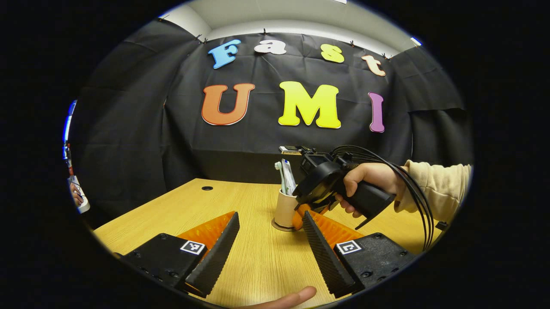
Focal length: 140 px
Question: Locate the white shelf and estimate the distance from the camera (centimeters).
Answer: no white shelf in view

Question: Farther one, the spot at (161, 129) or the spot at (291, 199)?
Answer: the spot at (161, 129)

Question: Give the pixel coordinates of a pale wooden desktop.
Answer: (258, 257)

